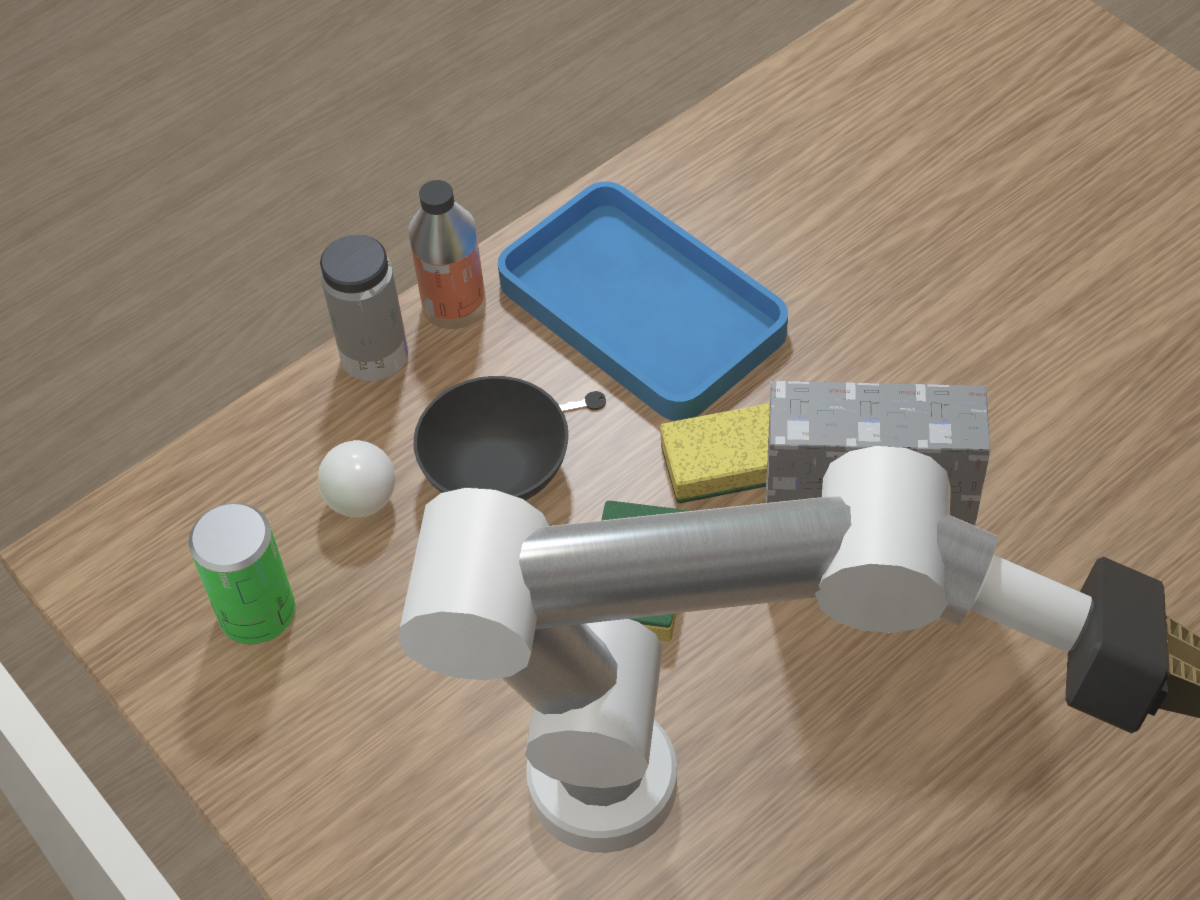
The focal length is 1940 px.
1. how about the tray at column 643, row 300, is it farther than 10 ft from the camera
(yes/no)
No.
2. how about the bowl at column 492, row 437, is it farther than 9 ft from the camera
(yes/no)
No.
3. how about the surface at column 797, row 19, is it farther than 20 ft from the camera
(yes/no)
No.
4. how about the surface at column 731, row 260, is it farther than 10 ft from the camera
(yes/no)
No.
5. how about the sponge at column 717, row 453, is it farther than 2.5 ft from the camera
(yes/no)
Yes.
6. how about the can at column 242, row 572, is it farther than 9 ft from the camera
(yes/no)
No.
